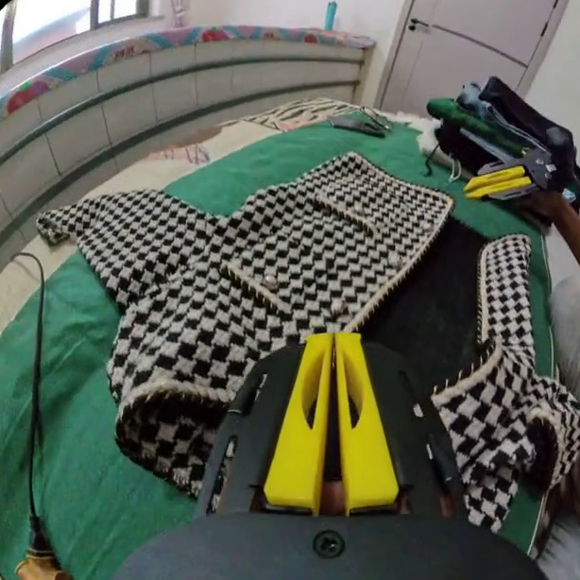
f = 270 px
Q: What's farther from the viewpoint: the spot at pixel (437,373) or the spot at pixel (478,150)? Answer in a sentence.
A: The spot at pixel (478,150) sits farther back.
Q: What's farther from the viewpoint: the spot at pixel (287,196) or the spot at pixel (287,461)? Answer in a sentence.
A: The spot at pixel (287,196) sits farther back.
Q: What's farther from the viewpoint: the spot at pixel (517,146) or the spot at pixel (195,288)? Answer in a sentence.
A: The spot at pixel (517,146) sits farther back.
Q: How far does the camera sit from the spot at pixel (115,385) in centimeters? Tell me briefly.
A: Depth: 19.8 centimetres.
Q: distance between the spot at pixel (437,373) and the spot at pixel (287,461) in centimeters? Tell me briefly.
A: Around 27.0 centimetres, point to point.
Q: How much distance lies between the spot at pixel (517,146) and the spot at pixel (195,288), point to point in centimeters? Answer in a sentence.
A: I get 79.0 centimetres.
